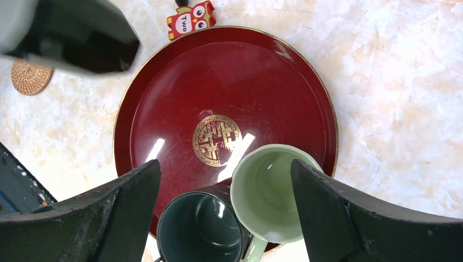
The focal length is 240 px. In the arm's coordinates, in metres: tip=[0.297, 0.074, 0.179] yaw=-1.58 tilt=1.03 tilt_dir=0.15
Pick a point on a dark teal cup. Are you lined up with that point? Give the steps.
Dark teal cup: at (199, 229)
Going straight down, the gripper lands at: (248, 165)
Offset right in the image ~ -0.078 m
Offset up in the image ~ -0.083 m
Image right, in the arm's axes = (cos(yaw), sin(yaw)) = (cos(-1.58), sin(-1.58)) = (-0.009, -1.000)
Image up, in the arm's axes = (-sin(yaw), cos(yaw)) = (1.000, -0.009)
Move = offset right * image right + offset up * image up = -0.078 * (-0.009, -1.000) + (-0.083) * (1.000, -0.009) = (-0.082, 0.079) m
Goal = tip + move = (0.297, 0.074) + (-0.082, 0.079) = (0.215, 0.153) m
Distance to move = sqrt((-0.082)**2 + 0.079**2) = 0.114 m
Lined up (within 0.02 m)? 0.114 >= 0.02, so no
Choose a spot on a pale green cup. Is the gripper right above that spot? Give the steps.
Pale green cup: at (270, 194)
Going straight down, the gripper lands at: (248, 165)
Offset right in the image ~ 0.014 m
Offset up in the image ~ -0.034 m
Image right, in the arm's axes = (cos(yaw), sin(yaw)) = (cos(-1.58), sin(-1.58)) = (-0.009, -1.000)
Image up, in the arm's axes = (-sin(yaw), cos(yaw)) = (1.000, -0.009)
Move = offset right * image right + offset up * image up = 0.014 * (-0.009, -1.000) + (-0.034) * (1.000, -0.009) = (-0.034, -0.014) m
Goal = tip + move = (0.297, 0.074) + (-0.034, -0.014) = (0.263, 0.060) m
Distance to move = sqrt((-0.034)**2 + (-0.014)**2) = 0.037 m
Lined up (within 0.02 m)? 0.037 >= 0.02, so no
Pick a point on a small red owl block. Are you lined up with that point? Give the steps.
Small red owl block: at (191, 16)
Going straight down, the gripper lands at: (248, 165)
Offset right in the image ~ -0.092 m
Offset up in the image ~ 0.211 m
Image right, in the arm's axes = (cos(yaw), sin(yaw)) = (cos(-1.58), sin(-1.58)) = (-0.009, -1.000)
Image up, in the arm's axes = (-sin(yaw), cos(yaw)) = (1.000, -0.009)
Move = offset right * image right + offset up * image up = -0.092 * (-0.009, -1.000) + 0.211 * (1.000, -0.009) = (0.212, 0.090) m
Goal = tip + move = (0.297, 0.074) + (0.212, 0.090) = (0.509, 0.164) m
Distance to move = sqrt(0.212**2 + 0.090**2) = 0.230 m
Lined up (within 0.02 m)? 0.230 >= 0.02, so no
